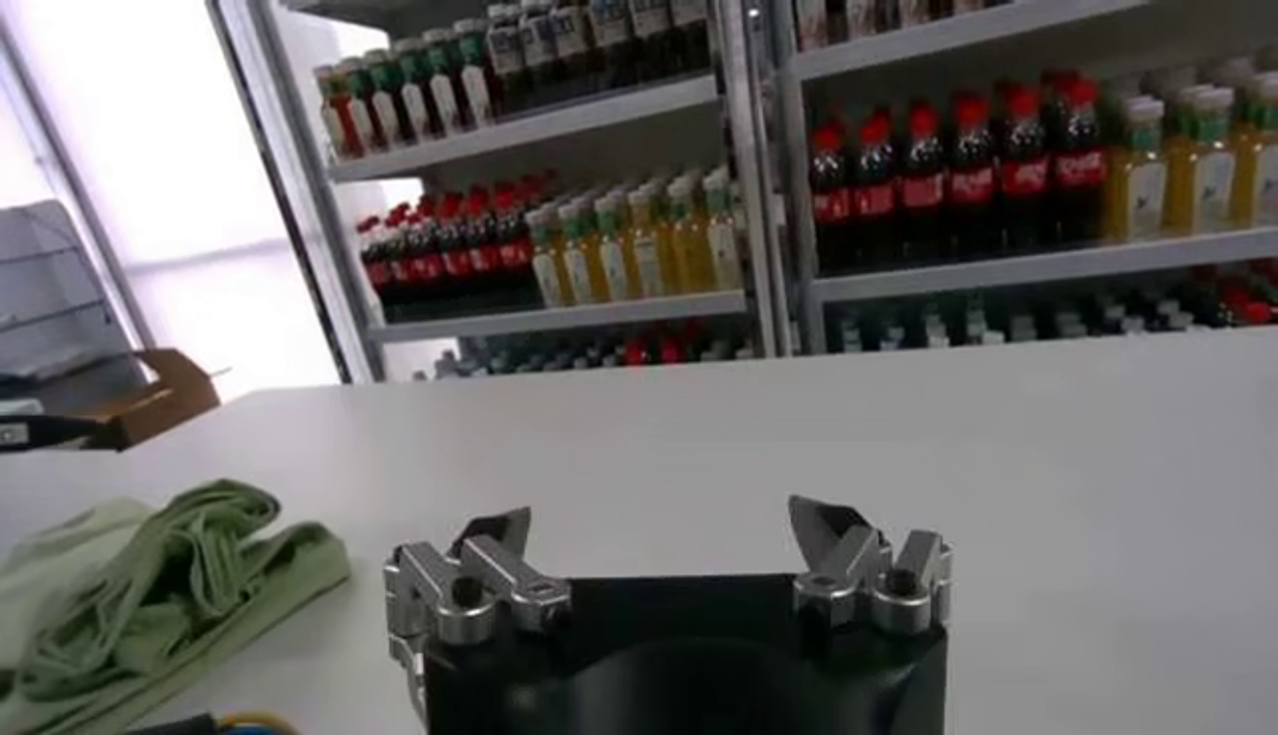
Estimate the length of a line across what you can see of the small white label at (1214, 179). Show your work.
True size ≈ 10.7 cm
Endpoints: (1214, 152), (1214, 230)
Apparent size = 230 - 152 = 78 px
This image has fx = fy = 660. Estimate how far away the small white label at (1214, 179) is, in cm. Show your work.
Distance = focal length * true size / apparent size = 660 * 10.7 / 78 = 90.5 cm
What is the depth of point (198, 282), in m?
2.602
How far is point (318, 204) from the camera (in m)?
2.226
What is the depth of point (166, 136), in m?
2.378
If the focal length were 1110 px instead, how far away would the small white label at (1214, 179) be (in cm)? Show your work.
Distance = focal length * true size / apparent size = 1110 * 10.7 / 78 = 152.3 cm
